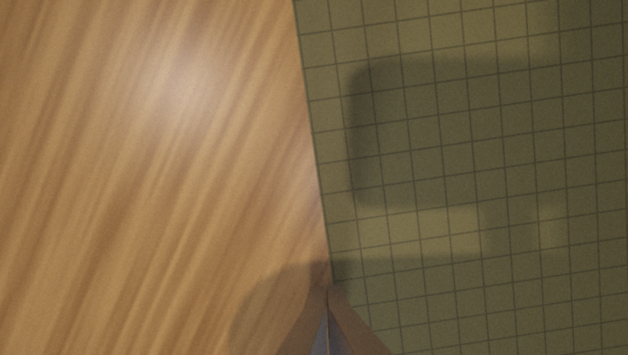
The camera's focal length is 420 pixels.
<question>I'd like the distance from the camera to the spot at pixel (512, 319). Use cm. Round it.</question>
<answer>15 cm.</answer>
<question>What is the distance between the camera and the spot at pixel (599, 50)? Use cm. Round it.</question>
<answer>13 cm.</answer>
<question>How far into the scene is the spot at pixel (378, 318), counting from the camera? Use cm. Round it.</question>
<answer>14 cm.</answer>
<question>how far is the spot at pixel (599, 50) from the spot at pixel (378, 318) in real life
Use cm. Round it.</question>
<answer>11 cm.</answer>
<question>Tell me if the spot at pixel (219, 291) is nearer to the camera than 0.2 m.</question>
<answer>Yes.</answer>
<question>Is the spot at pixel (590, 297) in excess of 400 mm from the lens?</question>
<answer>No.</answer>
